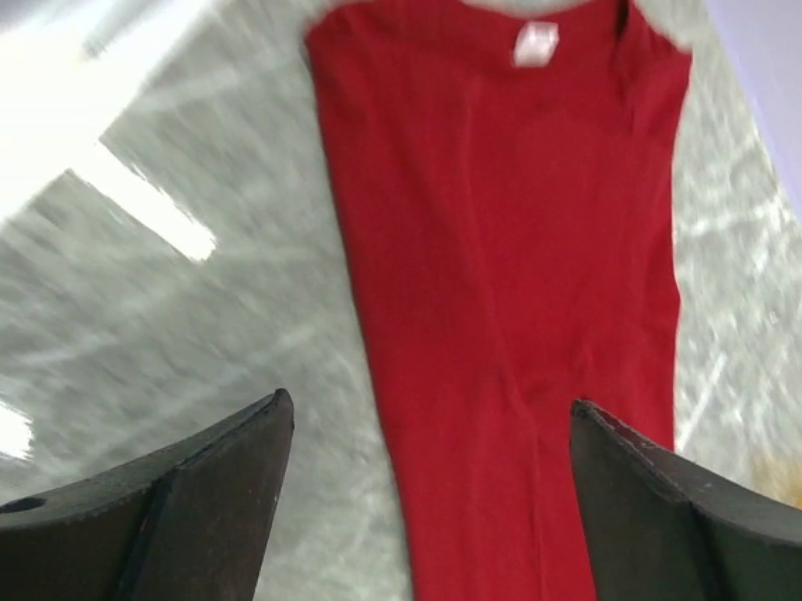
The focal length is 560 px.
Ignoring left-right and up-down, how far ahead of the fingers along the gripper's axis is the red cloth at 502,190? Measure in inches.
I'd say 8.3 inches.
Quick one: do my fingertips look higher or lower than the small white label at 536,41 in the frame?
In the frame, the fingertips appear lower than the small white label at 536,41.
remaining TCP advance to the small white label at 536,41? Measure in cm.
28.5 centimetres or so.
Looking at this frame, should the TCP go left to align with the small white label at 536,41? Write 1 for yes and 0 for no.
0
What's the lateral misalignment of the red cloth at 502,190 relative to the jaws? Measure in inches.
Should be 1.4 inches right.
